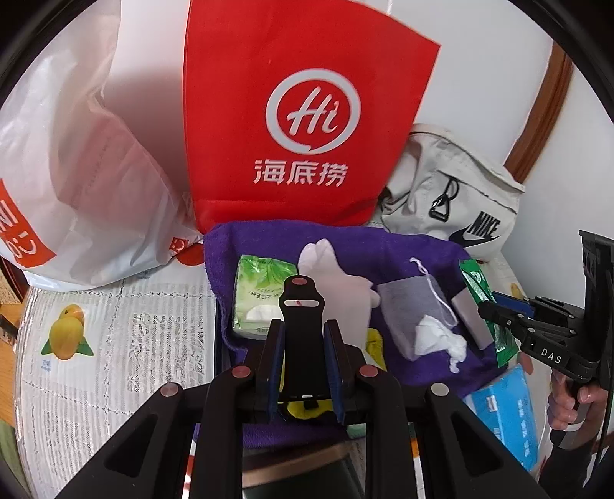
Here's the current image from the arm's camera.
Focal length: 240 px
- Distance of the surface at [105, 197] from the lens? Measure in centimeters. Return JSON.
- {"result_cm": 13}
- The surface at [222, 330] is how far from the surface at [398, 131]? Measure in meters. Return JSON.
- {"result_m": 0.25}
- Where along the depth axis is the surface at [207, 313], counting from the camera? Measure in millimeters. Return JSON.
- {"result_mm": 211}
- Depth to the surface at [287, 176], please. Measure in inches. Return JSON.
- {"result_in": 9}
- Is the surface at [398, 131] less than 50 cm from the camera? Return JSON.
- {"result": true}
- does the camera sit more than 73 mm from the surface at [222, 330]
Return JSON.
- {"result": true}
